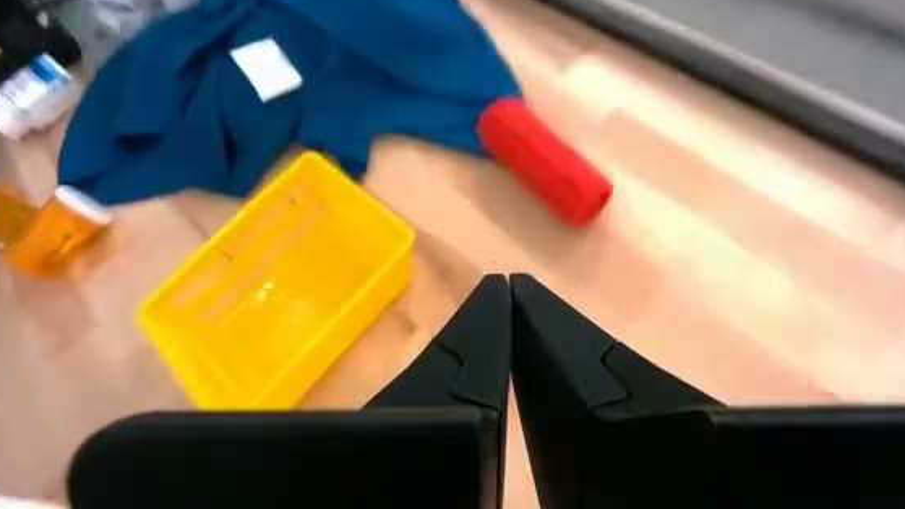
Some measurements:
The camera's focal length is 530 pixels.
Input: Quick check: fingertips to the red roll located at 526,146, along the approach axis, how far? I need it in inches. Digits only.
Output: 10.3
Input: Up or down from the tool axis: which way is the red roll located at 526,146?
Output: down
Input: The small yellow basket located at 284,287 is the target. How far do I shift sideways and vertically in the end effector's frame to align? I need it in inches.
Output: left: 5.7 and down: 5.1
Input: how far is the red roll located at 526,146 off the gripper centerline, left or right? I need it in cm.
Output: right: 3.0
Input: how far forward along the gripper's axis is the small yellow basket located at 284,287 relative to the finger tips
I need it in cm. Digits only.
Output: 24.8
